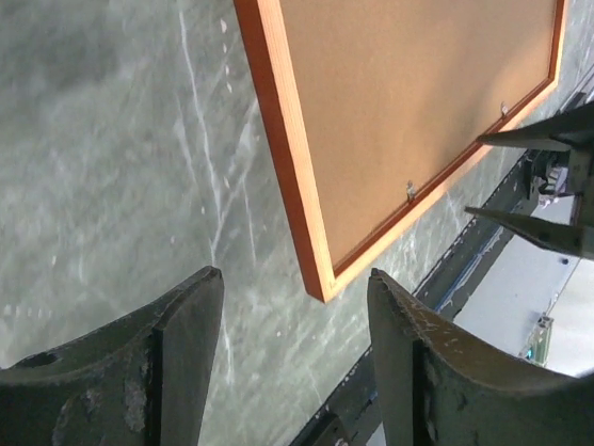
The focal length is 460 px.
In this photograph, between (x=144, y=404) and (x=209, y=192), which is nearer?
(x=144, y=404)

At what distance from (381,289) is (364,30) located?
0.22m

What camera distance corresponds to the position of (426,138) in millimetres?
382

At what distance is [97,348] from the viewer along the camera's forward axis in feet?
0.27

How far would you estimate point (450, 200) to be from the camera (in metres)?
0.47

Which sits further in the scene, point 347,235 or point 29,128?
point 347,235

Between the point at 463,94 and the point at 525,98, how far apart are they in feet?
0.51

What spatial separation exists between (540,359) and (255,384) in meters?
0.89

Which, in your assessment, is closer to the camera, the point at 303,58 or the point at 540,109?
the point at 303,58

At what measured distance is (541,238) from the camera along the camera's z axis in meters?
0.34

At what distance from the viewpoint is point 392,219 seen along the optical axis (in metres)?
0.38

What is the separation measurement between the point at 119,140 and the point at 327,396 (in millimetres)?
304

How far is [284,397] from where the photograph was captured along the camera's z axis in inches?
14.46

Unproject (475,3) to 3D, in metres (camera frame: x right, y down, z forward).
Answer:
(0.151, -0.185, 0.380)

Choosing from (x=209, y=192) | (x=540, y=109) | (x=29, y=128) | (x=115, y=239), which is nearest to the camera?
(x=29, y=128)

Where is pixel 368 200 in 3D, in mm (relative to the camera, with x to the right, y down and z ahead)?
(55, -17, 350)

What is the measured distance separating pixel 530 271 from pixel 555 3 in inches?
17.63

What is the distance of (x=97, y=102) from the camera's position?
19.9 cm

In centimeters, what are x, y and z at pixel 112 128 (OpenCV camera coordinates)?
(-8.2, -4.2, 20.7)

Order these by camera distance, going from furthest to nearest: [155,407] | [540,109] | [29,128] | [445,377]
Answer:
[540,109] → [29,128] → [155,407] → [445,377]

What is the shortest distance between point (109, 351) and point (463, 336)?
0.07m

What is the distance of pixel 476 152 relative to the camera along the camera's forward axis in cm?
44.2

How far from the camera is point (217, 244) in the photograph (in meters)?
0.27
